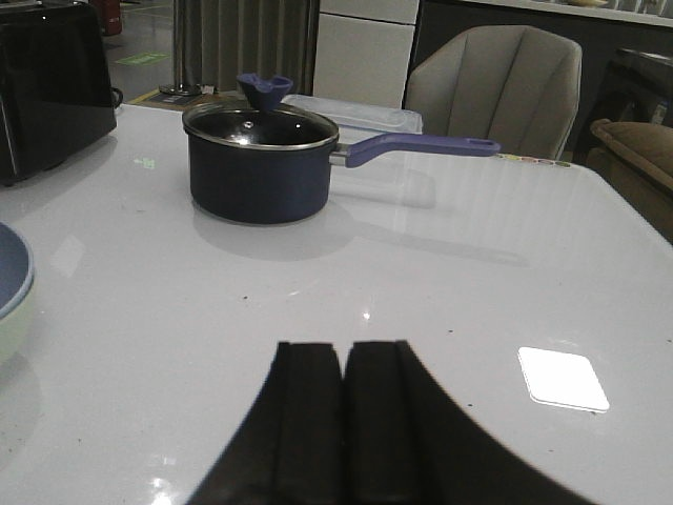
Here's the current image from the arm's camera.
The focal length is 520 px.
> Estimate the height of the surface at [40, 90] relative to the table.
Its height is 0.096 m.
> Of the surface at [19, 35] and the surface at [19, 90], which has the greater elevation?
The surface at [19, 35] is higher.
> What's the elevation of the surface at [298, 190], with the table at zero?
It's 0.039 m up.
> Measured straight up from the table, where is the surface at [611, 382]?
Its height is 0.000 m.
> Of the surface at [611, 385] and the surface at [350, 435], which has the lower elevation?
It's the surface at [611, 385].
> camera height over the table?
It's 0.255 m up.
